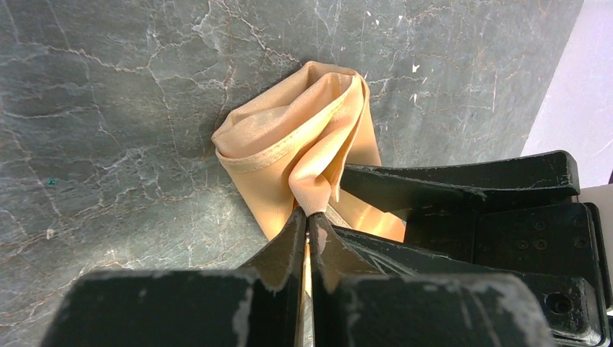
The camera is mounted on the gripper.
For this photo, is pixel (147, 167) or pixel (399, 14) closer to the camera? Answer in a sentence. Pretty sure it's pixel (147, 167).
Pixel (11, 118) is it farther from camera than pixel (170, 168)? no
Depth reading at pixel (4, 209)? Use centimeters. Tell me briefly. Roughly 9.5 centimeters.
